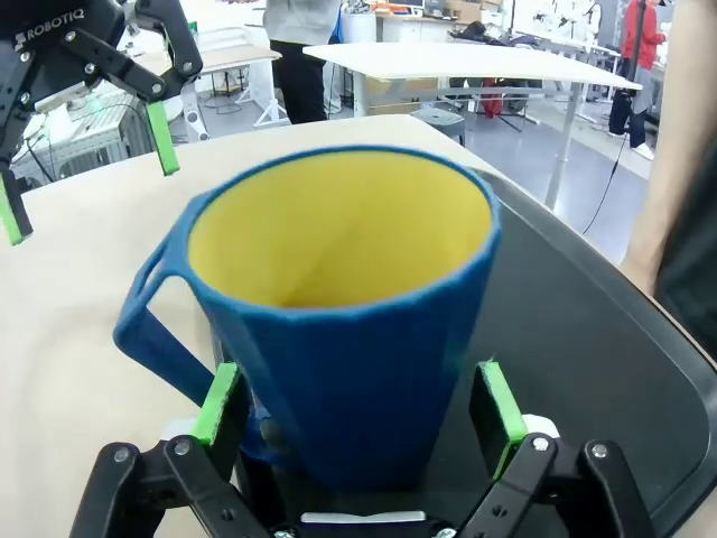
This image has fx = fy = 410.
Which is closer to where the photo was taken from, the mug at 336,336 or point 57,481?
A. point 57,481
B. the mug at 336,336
B. the mug at 336,336
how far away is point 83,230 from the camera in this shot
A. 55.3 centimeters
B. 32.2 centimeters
B. 32.2 centimeters
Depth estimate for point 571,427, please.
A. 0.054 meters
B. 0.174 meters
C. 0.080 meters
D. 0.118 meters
B. 0.174 meters
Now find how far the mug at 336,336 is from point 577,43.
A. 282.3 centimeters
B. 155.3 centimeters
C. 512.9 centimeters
C. 512.9 centimeters
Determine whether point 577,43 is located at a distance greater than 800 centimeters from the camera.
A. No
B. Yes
A. No
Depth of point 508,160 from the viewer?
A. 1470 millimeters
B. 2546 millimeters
B. 2546 millimeters
